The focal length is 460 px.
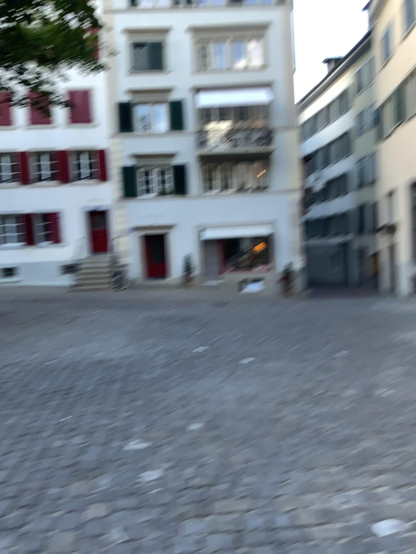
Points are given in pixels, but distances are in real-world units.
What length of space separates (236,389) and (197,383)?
1.37 feet

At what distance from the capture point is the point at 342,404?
3.86m

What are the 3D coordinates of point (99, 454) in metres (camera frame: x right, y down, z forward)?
(-0.70, 1.19, 2.98)

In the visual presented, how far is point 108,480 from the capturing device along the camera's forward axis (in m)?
2.65

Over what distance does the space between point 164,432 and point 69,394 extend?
1318 millimetres

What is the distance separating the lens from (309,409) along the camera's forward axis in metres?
3.80

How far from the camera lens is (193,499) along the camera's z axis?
2412 mm

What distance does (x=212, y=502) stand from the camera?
2.39 metres

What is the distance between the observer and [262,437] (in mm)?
3229

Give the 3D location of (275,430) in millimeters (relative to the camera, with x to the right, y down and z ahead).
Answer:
(496, 1164, 3340)

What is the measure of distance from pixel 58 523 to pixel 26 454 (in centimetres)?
87

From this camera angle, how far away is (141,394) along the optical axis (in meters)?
4.19

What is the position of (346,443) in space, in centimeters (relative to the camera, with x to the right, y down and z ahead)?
(94, 116, 308)

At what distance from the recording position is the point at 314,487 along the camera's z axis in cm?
253

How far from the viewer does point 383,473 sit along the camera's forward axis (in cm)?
266
